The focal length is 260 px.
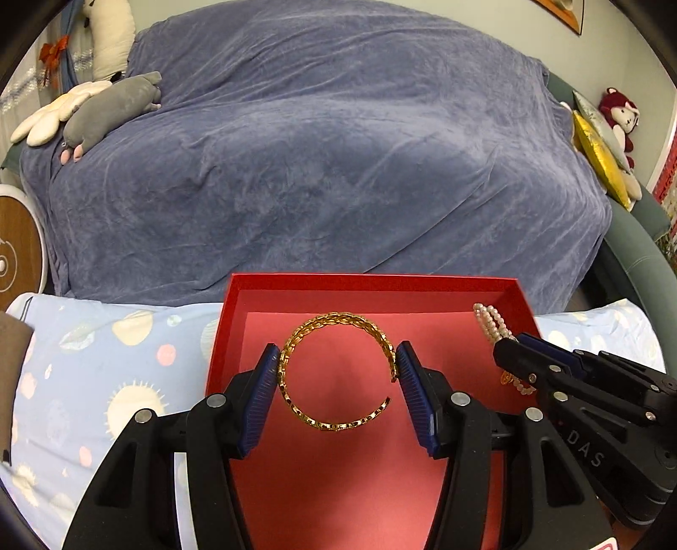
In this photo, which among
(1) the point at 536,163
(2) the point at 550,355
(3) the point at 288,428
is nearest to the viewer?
(2) the point at 550,355

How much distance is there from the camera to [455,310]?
22.8 centimetres

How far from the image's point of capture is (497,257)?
2.132ft

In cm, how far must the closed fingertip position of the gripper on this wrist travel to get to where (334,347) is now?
7.4

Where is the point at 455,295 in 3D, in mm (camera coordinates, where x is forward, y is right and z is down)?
(210, 99, 9)

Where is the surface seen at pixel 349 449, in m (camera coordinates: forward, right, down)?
(0.155, 0.007, 0.114)

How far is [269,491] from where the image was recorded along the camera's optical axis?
0.426ft

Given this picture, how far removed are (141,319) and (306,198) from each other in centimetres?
44.4

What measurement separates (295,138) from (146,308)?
1.495ft

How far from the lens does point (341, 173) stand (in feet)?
1.742

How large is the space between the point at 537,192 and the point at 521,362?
71.1cm

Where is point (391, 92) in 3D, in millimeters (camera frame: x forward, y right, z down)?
(679, 167, -631)

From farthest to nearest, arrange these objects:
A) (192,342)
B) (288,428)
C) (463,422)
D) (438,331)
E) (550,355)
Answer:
1. (438,331)
2. (192,342)
3. (288,428)
4. (550,355)
5. (463,422)

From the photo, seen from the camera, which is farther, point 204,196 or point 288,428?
point 204,196

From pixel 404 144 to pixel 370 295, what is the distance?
1.525 feet

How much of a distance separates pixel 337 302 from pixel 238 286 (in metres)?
0.078

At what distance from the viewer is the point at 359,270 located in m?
0.657

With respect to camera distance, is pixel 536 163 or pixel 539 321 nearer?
pixel 539 321

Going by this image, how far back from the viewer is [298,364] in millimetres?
191

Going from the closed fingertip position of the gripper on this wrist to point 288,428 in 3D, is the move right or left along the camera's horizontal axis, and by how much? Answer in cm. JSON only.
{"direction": "left", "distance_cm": 3.5}

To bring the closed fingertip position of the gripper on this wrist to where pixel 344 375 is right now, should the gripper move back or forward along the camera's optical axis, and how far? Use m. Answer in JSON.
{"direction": "forward", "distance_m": 0.058}

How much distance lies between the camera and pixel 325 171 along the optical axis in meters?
0.528

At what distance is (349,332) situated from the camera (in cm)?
21.2

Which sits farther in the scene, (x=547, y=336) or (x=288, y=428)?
(x=547, y=336)

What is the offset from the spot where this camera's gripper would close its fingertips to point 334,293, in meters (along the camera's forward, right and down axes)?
(0.070, -0.004, -0.028)

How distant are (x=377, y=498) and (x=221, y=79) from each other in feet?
3.623

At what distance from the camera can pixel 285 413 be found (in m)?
0.167
